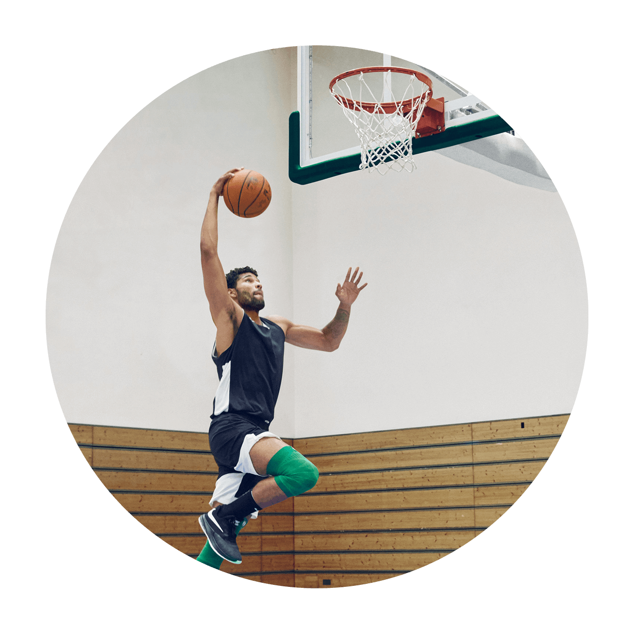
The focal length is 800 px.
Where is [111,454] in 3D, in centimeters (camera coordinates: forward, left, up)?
(653, 169, -113)

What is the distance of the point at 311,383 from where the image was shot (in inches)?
311

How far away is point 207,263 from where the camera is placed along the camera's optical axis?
573 centimetres

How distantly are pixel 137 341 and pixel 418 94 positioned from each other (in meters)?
3.16

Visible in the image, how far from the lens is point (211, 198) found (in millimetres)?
5652

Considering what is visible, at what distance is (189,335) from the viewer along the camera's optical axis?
719cm

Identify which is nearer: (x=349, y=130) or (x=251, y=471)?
(x=251, y=471)

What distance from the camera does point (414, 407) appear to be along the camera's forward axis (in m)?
7.34

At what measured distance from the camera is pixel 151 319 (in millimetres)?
6949

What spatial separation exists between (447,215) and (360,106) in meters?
1.96

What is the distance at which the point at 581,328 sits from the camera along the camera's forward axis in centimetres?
659

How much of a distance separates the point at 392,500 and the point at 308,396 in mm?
1322

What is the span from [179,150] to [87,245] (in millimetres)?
1304

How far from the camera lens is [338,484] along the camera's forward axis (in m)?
7.64

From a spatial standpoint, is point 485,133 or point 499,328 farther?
point 499,328

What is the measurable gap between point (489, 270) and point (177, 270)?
2.79 m

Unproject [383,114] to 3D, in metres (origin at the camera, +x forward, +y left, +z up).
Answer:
(5.91, -0.49, 1.50)

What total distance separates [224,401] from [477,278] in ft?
8.27

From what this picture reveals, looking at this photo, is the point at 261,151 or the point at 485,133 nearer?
the point at 485,133

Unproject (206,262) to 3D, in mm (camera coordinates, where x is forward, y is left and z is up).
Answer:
(5719, 797, 393)

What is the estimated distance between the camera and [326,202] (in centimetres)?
802
